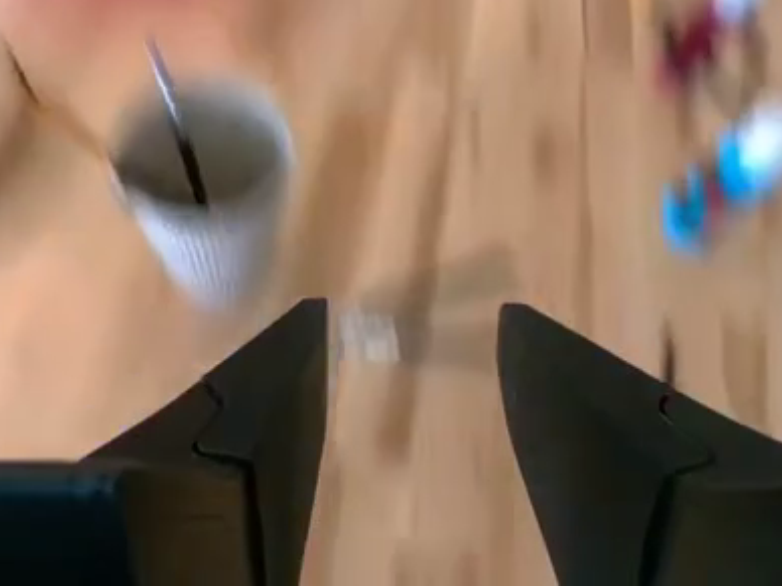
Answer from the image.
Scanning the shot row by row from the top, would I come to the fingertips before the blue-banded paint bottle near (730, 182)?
No.
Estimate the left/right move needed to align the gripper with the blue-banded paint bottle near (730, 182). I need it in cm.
20.8 cm to the right, more or less.
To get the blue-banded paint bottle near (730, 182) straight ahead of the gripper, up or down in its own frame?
You'd move down.
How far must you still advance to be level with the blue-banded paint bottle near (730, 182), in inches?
I'd say 10.7 in.
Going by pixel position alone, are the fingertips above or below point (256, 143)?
The fingertips appear below point (256, 143) in the frame.
